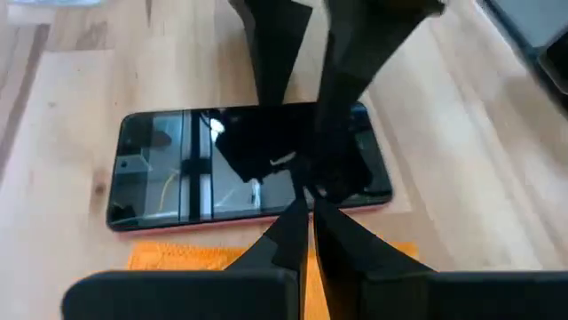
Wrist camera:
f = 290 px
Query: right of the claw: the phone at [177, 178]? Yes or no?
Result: no
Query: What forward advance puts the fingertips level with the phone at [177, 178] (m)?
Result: around 0.05 m
